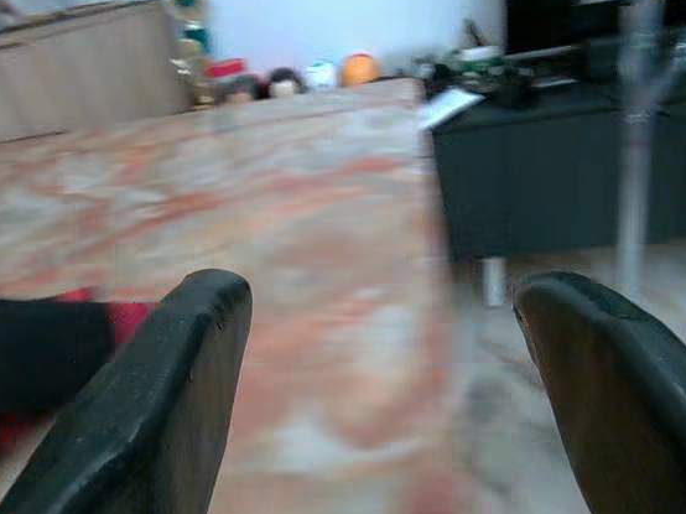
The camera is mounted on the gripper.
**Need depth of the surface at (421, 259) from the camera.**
The depth is 317 millimeters.

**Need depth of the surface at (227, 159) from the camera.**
The depth is 580 millimeters.

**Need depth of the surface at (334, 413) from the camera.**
The depth is 225 millimeters.

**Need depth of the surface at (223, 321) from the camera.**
The depth is 83 millimeters.

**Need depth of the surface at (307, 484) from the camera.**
The depth is 196 millimeters.

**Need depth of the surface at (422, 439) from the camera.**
The depth is 204 millimeters.

